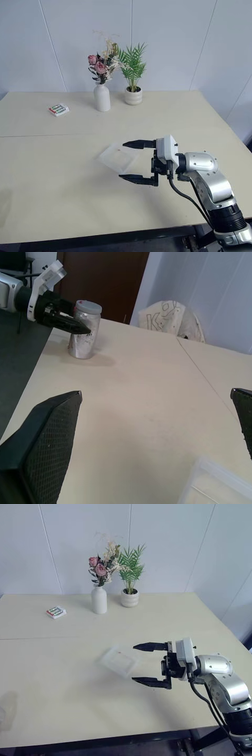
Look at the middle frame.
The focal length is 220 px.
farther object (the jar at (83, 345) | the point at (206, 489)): the jar at (83, 345)
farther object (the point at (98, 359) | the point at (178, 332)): the point at (178, 332)
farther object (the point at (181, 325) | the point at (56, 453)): the point at (181, 325)
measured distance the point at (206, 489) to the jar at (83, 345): 0.324m
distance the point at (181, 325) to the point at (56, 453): 1.339m
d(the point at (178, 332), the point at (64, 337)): 0.923m
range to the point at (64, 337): 0.520m
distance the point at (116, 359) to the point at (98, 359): 0.043m
